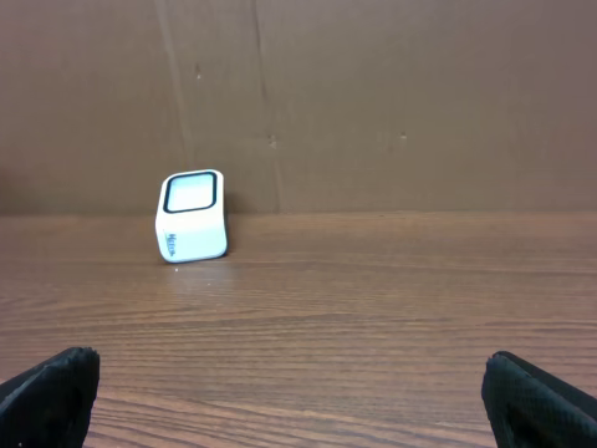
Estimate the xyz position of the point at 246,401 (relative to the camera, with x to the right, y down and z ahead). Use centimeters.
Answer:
(-4.1, 14.1, 32.0)

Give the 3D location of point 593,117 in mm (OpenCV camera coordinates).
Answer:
(377, -136, 514)

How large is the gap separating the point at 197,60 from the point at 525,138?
47.3cm

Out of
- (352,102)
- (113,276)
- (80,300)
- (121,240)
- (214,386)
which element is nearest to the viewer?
(214,386)

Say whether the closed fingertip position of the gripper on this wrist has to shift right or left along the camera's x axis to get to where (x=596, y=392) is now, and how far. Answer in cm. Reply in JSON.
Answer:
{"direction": "right", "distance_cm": 22.1}

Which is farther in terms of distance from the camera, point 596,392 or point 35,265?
point 35,265

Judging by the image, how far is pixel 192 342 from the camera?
0.39 metres

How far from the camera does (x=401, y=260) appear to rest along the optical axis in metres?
0.49

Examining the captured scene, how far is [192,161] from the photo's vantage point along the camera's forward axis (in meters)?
0.66

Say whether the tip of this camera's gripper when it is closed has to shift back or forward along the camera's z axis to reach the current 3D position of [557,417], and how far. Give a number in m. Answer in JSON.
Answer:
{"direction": "back", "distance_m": 0.025}

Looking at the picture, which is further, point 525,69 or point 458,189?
point 458,189

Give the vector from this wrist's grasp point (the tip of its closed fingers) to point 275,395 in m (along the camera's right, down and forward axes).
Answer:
(-0.017, 0.103, 0.229)

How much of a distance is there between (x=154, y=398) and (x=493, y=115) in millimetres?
520

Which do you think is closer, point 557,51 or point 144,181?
point 557,51

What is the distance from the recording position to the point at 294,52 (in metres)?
0.56

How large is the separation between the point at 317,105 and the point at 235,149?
14.9 cm

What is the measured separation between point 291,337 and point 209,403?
9.7cm

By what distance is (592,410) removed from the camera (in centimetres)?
6.6

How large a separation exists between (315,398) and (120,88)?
558 mm

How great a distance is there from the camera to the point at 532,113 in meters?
0.53

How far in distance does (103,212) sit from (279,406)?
0.58 m

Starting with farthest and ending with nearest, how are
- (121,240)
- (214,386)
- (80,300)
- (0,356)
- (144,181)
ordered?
(144,181), (121,240), (80,300), (0,356), (214,386)

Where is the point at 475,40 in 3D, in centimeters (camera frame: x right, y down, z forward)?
(22.2, -23.0, 50.4)

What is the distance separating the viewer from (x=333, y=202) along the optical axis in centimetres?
64.1

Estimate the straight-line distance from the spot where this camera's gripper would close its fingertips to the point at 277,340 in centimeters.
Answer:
29.8

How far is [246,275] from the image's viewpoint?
49.6cm

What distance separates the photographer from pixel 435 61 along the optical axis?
0.53 meters
